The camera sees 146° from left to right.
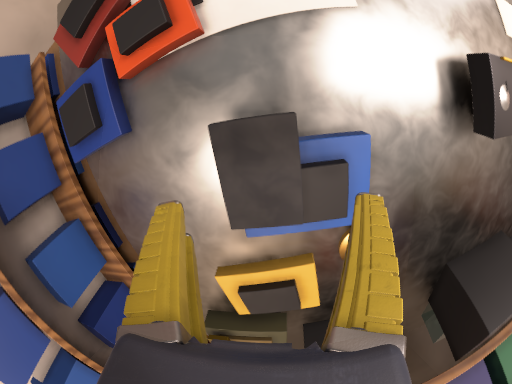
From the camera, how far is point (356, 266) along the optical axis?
7.1 cm

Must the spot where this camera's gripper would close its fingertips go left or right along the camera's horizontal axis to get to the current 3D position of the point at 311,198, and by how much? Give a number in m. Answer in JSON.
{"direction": "right", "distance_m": 0.057}

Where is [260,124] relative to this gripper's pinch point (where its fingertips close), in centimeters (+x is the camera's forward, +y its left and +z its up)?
(4.4, 0.5, 8.8)

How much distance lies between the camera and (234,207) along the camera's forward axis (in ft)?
0.760

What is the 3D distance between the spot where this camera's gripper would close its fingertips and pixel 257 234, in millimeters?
147

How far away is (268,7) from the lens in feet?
0.566

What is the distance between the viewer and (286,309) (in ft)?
1.119

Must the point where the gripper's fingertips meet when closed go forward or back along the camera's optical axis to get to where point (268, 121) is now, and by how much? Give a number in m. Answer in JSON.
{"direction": "forward", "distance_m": 0.042}

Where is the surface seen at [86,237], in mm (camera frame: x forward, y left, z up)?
(470, 543, -146)

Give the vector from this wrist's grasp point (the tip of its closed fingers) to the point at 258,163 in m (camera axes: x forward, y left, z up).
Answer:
(0.061, 0.006, 0.052)

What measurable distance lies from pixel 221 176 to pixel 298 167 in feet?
0.272

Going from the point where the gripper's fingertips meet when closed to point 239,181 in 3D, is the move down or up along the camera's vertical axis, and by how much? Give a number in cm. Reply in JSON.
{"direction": "up", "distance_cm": 3.4}

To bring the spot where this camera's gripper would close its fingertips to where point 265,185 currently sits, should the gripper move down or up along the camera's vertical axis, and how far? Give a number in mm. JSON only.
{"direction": "up", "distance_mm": 29}

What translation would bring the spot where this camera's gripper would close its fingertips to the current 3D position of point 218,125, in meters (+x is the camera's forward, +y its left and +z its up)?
(0.047, 0.047, 0.089)

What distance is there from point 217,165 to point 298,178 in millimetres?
87

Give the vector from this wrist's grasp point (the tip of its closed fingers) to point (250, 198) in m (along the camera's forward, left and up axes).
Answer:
(0.080, 0.015, 0.015)

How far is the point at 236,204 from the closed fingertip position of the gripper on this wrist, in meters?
0.091

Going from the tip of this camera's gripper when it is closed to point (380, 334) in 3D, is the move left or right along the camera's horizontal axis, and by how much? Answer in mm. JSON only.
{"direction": "right", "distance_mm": 27}

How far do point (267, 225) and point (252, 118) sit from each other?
0.125 meters

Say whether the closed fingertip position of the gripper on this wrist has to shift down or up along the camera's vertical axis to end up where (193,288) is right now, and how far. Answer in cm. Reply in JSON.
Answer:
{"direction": "down", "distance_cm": 3.4}
